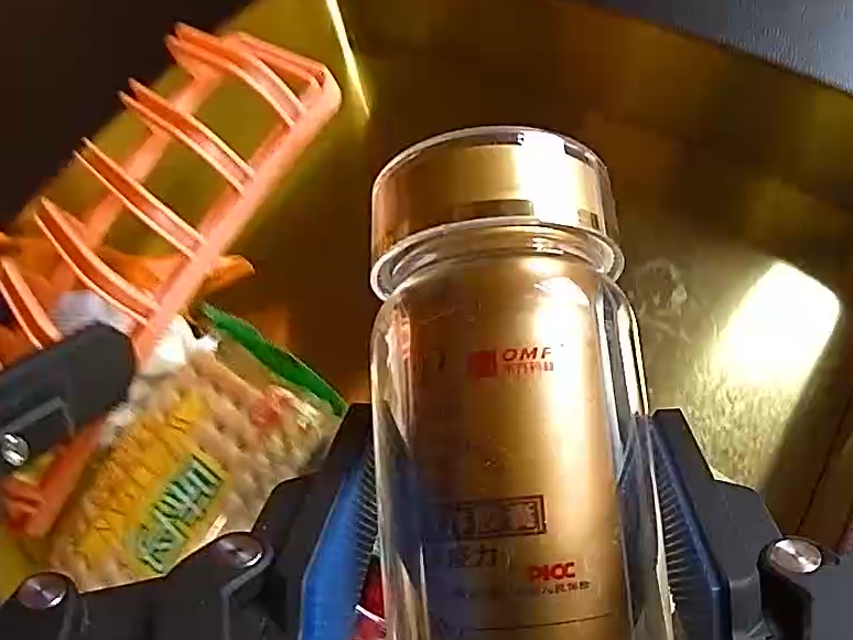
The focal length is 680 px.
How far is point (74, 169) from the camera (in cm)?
21.8
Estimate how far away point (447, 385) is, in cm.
9.7
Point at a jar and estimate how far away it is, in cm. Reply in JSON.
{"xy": [525, 578], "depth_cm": 8.5}
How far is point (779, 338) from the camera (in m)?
0.209
